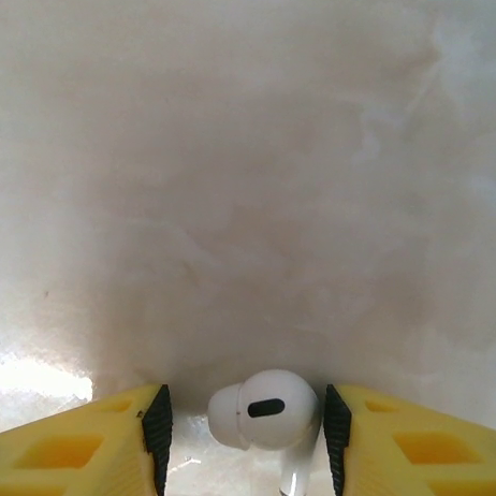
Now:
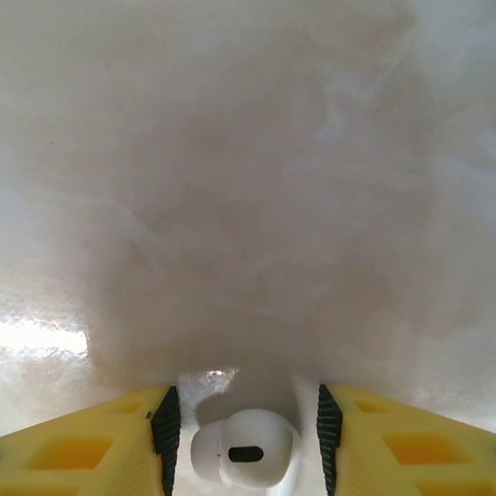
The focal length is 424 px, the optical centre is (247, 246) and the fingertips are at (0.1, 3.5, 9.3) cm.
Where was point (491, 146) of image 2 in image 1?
out of view
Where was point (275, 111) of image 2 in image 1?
[315, 138]
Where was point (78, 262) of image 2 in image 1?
[135, 281]
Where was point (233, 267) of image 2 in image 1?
[276, 283]
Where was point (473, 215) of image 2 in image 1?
out of view
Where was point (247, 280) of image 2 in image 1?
[289, 295]
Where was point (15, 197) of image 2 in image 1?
[81, 221]
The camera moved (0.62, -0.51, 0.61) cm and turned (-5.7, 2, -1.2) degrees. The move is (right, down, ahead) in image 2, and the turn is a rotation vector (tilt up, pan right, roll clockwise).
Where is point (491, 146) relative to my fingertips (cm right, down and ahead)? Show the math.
In image 1: out of view, so can't triangulate
Depth by eye: about 7.7 cm
Right of the camera = (x - centre x) * depth / focal length = (491 - 247) * 7.7 / 424 = 4.4 cm
Down from the camera = (y - centre y) * depth / focal length = (146 - 246) * 7.7 / 424 = -1.8 cm
Offset = (right, down, depth) - fingertips = (4.4, -1.8, 7.7) - (0.1, 3.5, 9.3) = (4.3, -5.3, -1.6) cm
Is that point where the fingertips would close? no
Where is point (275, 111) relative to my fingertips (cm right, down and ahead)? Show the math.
In image 1: (315, 138)
Lens distortion: small
Without the rotation = (315, 138) rotated by (5.7, -2, 1.2) degrees = (304, 94)
Disparity in x = 304 - 275 = 29 px
Pixels from centre = 304 - 247 = 57 px
Depth = (focal length * move right - pixels from centre * move ahead) / disparity = (424 * 0.62 - 57 * 0.61) / 29 = (262.88 - 34.77) / 29 = 228.11 / 29 = 7.9 cm
Right of the camera = (x - centre x) * depth / focal length = (275 - 247) * 7.9 / 424 = 0.5 cm
Down from the camera = (y - centre y) * depth / focal length = (111 - 246) * 7.9 / 424 = -2.5 cm
Offset = (right, down, depth) - fingertips = (0.5, -2.5, 7.9) - (0.1, 3.5, 9.3) = (0.4, -6.0, -1.4) cm
Is that point where the fingertips would close? no
